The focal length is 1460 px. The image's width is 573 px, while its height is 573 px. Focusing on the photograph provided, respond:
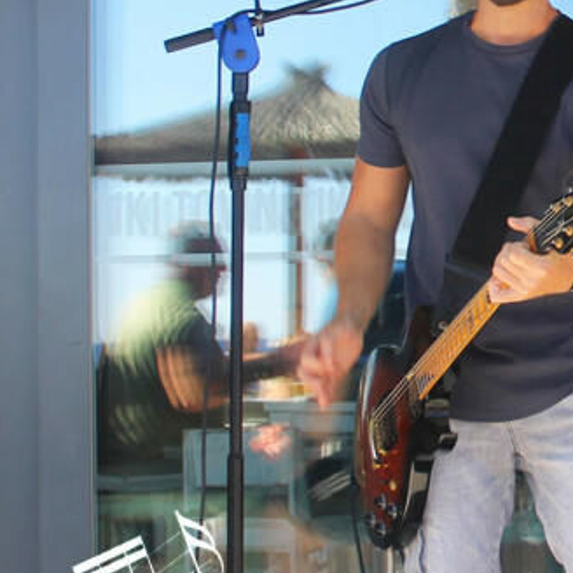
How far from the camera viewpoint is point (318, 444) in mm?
2994

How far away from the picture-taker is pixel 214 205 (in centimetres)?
301

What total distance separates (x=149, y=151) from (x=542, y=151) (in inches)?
33.3

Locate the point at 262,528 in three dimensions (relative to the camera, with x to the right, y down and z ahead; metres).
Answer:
(-0.05, 0.50, 3.01)

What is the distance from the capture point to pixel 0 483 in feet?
10.1

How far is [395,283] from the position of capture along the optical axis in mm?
2918

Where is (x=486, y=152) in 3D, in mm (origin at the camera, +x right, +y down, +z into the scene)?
(370, -247, 2718)

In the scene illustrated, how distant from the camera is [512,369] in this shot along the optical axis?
2621 millimetres

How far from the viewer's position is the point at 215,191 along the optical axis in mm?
3012

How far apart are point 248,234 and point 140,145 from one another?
294 mm

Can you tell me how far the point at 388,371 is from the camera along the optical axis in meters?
2.60

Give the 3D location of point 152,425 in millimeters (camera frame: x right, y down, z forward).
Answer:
(-278, 289, 3034)

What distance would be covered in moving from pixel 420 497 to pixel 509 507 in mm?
183

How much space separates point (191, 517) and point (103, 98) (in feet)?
2.92

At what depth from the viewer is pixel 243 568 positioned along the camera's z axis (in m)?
2.90

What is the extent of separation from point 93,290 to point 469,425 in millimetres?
873

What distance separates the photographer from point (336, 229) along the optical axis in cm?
297

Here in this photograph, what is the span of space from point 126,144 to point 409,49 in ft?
2.02
